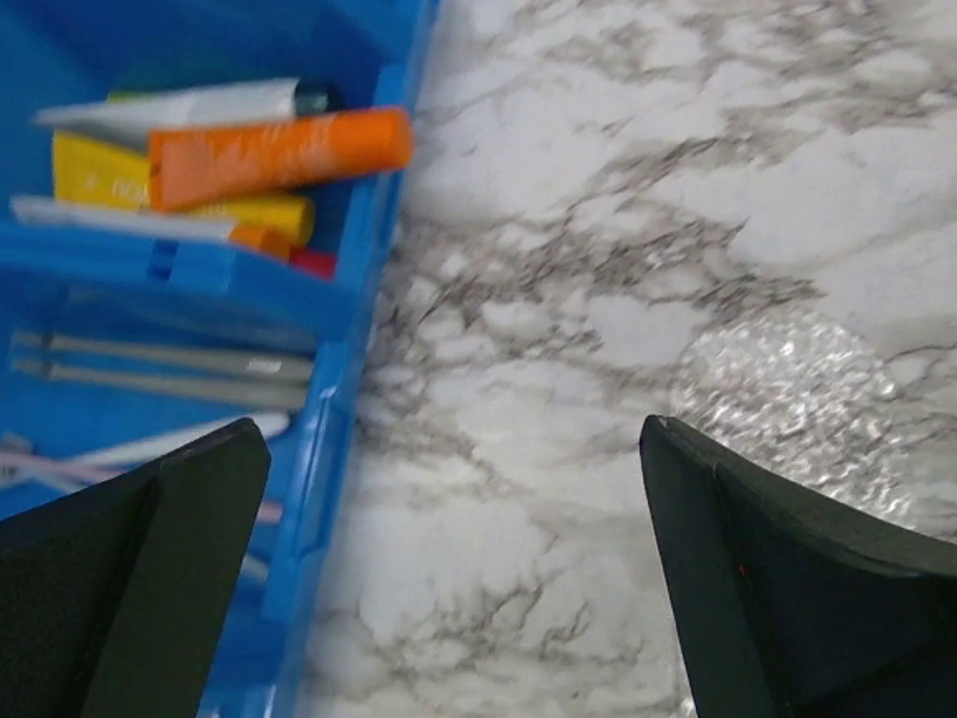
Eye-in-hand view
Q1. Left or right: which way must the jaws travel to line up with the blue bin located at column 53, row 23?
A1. left

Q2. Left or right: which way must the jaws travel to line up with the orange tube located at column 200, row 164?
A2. left

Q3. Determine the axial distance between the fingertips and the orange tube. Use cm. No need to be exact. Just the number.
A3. 21

